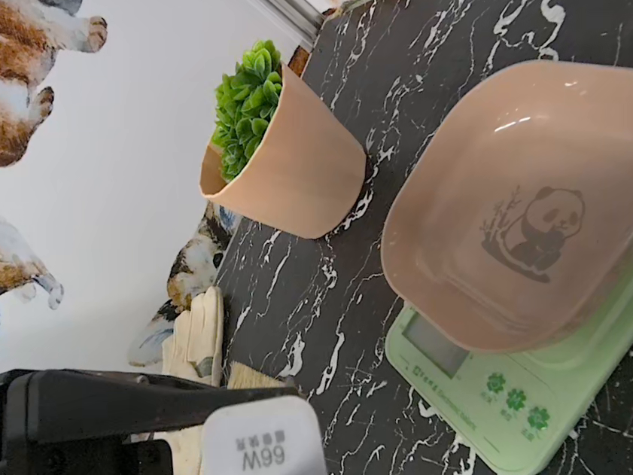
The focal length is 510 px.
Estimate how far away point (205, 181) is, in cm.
49.5
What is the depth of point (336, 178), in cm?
46.7
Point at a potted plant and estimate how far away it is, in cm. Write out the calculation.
Location: (282, 169)
Edge pixels: (216, 93), (332, 228)
Size in the image = √((332 - 216)² + (228 - 93)²) = 178 px
Real size ≈ 16.3 cm
Distance from the camera = focal length · real size / size in the image = 510 · 16.3 / 178 = 46.7 cm
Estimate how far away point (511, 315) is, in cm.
26.0
